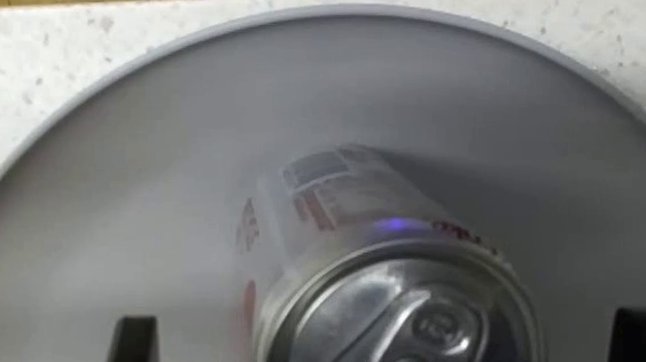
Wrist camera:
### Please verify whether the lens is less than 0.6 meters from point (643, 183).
yes

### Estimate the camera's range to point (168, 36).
24.2 centimeters

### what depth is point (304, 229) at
17.3 centimeters

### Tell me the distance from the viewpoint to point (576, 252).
27.1 centimeters

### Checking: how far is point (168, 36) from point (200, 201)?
4.9 centimeters

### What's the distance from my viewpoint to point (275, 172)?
23.9 centimeters

